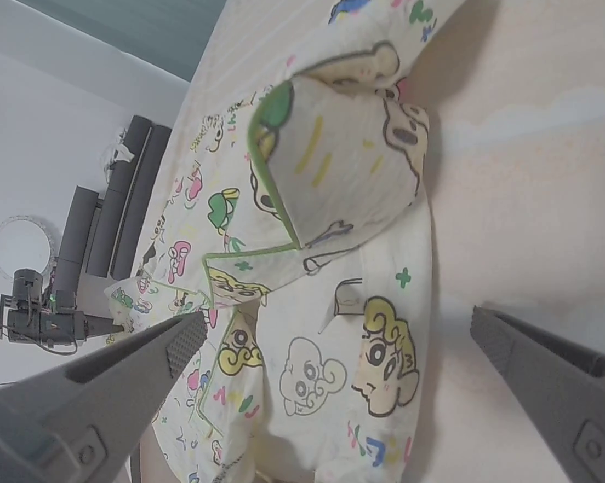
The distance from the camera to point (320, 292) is 15 cm.
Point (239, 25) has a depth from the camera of 49 cm.
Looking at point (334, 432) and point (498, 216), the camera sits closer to point (498, 216).
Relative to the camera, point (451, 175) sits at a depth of 11 cm.
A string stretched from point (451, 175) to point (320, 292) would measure 9 cm.
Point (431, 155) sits 11 cm from the camera.
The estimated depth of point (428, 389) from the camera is 10 cm.
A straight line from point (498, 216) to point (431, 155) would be 4 cm long.
